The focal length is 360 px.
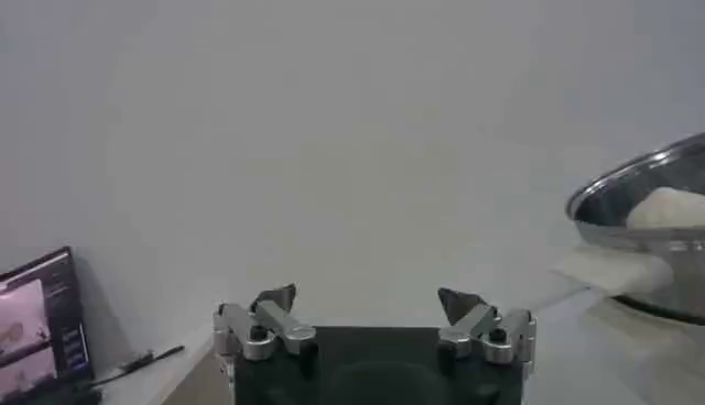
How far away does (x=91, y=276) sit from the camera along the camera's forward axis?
0.669m

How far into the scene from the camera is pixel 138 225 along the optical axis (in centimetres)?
64.8

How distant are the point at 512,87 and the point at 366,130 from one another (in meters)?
0.245

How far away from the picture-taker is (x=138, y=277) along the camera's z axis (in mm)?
664

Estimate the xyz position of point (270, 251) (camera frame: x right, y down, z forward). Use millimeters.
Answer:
(-141, 86, 644)

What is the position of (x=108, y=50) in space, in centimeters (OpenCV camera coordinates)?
(-40.4, -25.6, 60.3)

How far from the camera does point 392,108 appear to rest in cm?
59.5

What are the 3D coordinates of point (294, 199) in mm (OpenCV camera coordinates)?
(-95, -5, 626)

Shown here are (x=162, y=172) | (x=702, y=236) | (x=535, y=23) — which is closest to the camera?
(x=702, y=236)

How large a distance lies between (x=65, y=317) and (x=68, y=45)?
0.469m

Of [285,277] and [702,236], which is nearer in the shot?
[702,236]

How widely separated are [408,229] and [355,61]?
0.292 metres

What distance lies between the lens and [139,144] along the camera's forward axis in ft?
2.048

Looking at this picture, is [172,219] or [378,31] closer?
[378,31]

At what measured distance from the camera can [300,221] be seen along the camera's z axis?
0.632 m

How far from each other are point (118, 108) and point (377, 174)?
1.497ft

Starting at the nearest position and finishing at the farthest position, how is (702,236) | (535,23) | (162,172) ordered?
(702,236), (535,23), (162,172)

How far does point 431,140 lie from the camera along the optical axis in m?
0.600

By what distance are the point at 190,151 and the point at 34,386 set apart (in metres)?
0.489

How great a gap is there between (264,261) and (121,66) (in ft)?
1.340

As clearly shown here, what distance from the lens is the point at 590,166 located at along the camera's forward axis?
1.954ft

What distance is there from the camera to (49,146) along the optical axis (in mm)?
634

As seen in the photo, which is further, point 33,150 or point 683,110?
point 33,150
